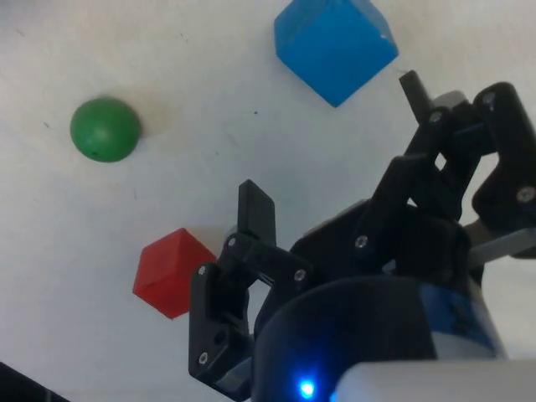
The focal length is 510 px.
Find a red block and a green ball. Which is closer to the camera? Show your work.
Red block: at (170, 260), depth ≈ 42.7 cm
Green ball: at (105, 125), depth ≈ 33.3 cm
Comparison: 33.3 < 42.7
Closer: green ball
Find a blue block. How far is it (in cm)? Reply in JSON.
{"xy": [336, 43], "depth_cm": 27.9}
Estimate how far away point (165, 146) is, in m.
0.388
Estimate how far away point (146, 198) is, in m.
0.424
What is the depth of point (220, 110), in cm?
36.7
